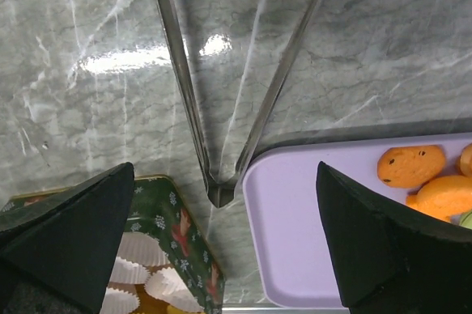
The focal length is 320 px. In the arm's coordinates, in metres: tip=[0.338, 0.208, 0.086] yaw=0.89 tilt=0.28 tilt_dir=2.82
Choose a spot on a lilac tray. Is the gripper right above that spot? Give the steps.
Lilac tray: at (295, 268)
Spot straight below the gripper: (238, 97)
Gap right in the image ≈ 0.056 m
Gap up in the image ≈ -0.195 m
Image right, in the arm's axes = (cos(yaw), sin(yaw)) = (cos(0.89), sin(0.89)) = (0.629, 0.777)
Image up, in the arm's axes = (-sin(yaw), cos(yaw)) = (-0.777, 0.629)
Move = gap right × image right + gap up × image up = 0.056 × (0.629, 0.777) + (-0.195) × (-0.777, 0.629) = (0.187, -0.079) m
New position = tip + move = (0.338, 0.208) + (0.187, -0.079) = (0.525, 0.129) m
Length of the move = √(0.187² + (-0.079)²) = 0.203 m
Lined up (within 0.02 m)? 0.203 ≥ 0.02, so no
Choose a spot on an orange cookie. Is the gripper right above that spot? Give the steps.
Orange cookie: at (405, 167)
Spot straight below the gripper: (238, 97)
Gap right in the image ≈ 0.116 m
Gap up in the image ≈ -0.046 m
Image right, in the arm's axes = (cos(yaw), sin(yaw)) = (cos(0.89), sin(0.89)) = (0.629, 0.777)
Image up, in the arm's axes = (-sin(yaw), cos(yaw)) = (-0.777, 0.629)
Move = gap right × image right + gap up × image up = 0.116 × (0.629, 0.777) + (-0.046) × (-0.777, 0.629) = (0.109, 0.061) m
New position = tip + move = (0.338, 0.208) + (0.109, 0.061) = (0.447, 0.269) m
Length of the move = √(0.109² + 0.061²) = 0.125 m
Lined up (within 0.02 m)? 0.125 ≥ 0.02, so no
